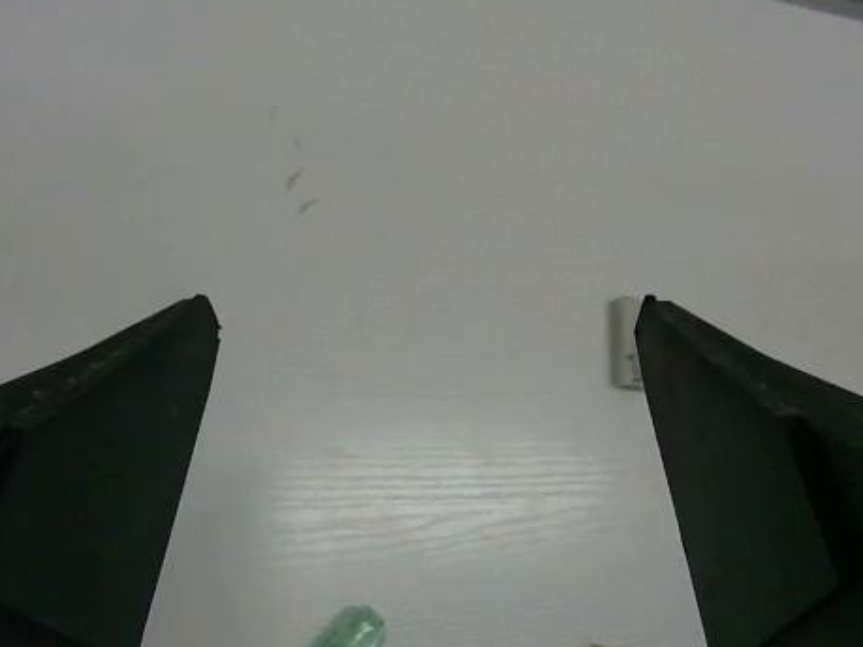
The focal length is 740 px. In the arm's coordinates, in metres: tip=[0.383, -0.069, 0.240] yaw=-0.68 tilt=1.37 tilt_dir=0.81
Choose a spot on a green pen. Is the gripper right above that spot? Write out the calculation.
Green pen: at (346, 644)
Spot straight below the gripper: (255, 482)
Gap right in the image ≈ 0.047 m
Gap up in the image ≈ -0.066 m
Image right, in the arm's axes = (cos(yaw), sin(yaw)) = (cos(-0.68), sin(-0.68)) = (0.778, -0.629)
Image up, in the arm's axes = (-sin(yaw), cos(yaw)) = (0.629, 0.778)
Move = gap right * image right + gap up * image up = 0.047 * (0.778, -0.629) + (-0.066) * (0.629, 0.778) = (-0.005, -0.081) m
Goal = tip + move = (0.383, -0.069) + (-0.005, -0.081) = (0.378, -0.150) m
Distance to move = sqrt((-0.005)^2 + (-0.081)^2) = 0.081 m
Lined up (within 0.02 m)? 0.081 >= 0.02, so no
